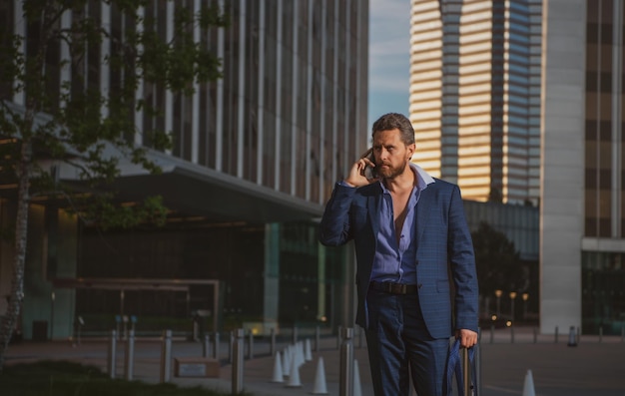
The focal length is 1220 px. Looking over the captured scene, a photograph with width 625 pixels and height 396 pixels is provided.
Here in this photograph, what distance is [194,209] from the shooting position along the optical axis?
39.9m

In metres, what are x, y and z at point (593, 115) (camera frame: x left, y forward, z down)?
(-16.01, 69.31, -4.72)

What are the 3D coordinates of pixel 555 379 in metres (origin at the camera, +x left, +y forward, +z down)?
(-4.60, 23.00, 3.44)

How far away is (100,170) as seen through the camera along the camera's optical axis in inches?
728

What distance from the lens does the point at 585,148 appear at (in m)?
69.7

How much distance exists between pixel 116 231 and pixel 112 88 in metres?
12.5

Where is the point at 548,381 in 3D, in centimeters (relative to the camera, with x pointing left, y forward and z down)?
(-433, 2231, 337)

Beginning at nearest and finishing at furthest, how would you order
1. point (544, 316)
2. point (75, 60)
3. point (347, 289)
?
point (75, 60) → point (347, 289) → point (544, 316)

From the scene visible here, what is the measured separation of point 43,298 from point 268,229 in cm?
1016

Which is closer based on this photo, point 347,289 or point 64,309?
point 64,309

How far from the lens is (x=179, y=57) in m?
18.0

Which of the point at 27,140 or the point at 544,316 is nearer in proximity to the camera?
the point at 27,140

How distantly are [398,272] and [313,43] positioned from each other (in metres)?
45.7

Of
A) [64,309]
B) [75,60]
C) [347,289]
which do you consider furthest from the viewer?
[347,289]

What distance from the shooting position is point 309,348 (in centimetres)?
2941

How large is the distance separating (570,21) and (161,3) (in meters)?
39.3

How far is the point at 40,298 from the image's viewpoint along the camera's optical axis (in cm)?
3881

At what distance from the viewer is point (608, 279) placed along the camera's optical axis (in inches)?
2699

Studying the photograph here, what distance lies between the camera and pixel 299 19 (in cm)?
4916

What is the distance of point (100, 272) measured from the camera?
4319 centimetres

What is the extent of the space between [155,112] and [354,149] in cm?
4023

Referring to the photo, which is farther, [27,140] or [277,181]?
[277,181]

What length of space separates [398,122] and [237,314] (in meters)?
38.1
